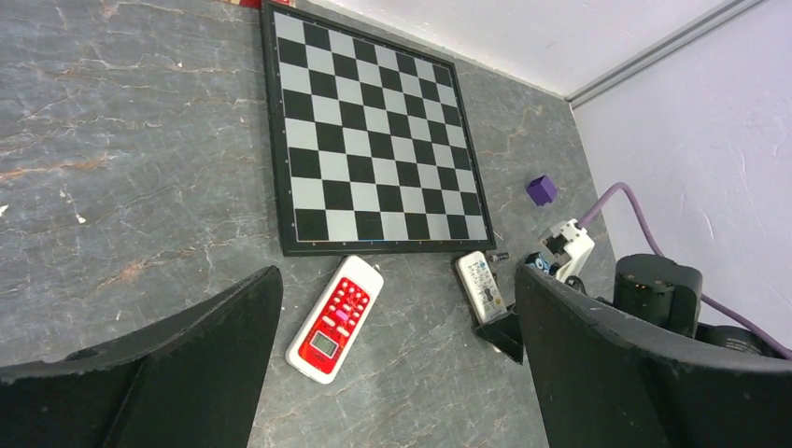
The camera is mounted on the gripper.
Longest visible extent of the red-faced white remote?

132 mm

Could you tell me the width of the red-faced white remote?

54 mm

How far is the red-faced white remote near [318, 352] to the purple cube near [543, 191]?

477 mm

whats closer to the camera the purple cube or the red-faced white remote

the red-faced white remote

